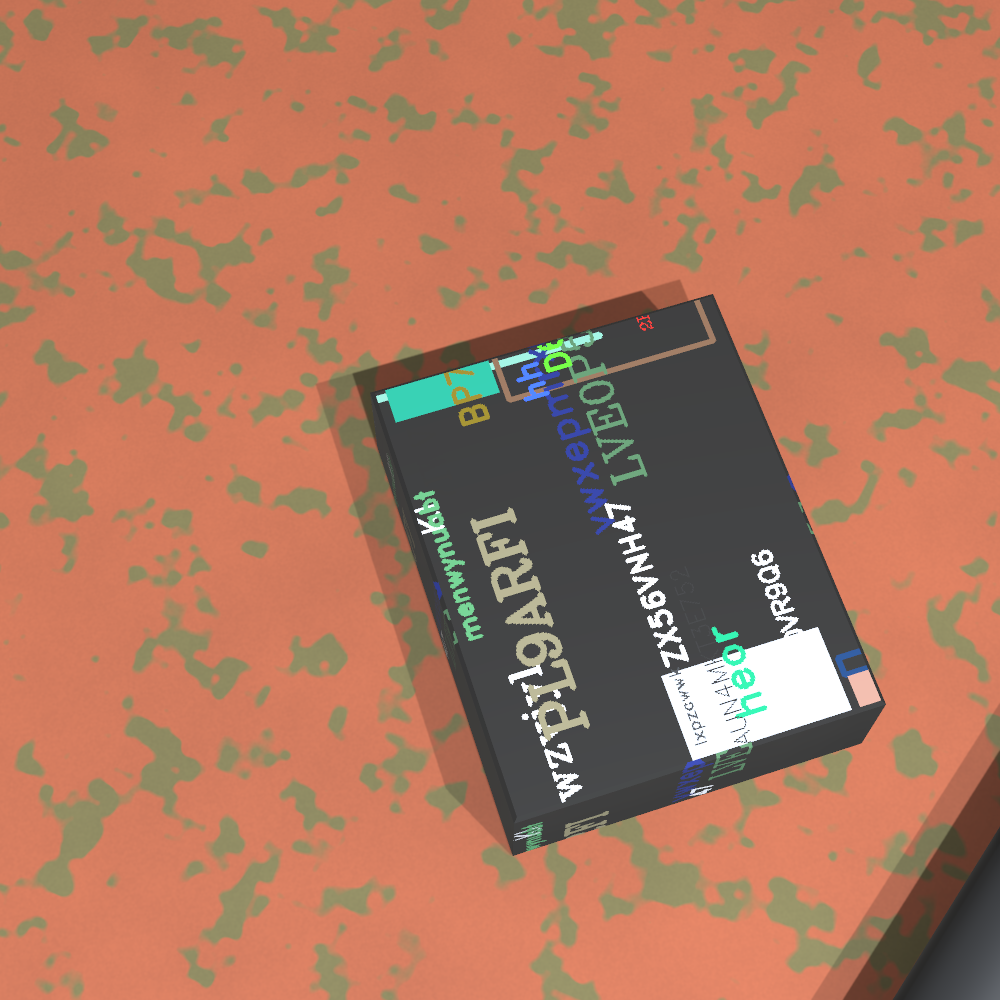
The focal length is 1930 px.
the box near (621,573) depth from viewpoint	36 cm
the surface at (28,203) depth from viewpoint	43 cm
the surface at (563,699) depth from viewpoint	35 cm
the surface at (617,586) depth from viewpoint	36 cm
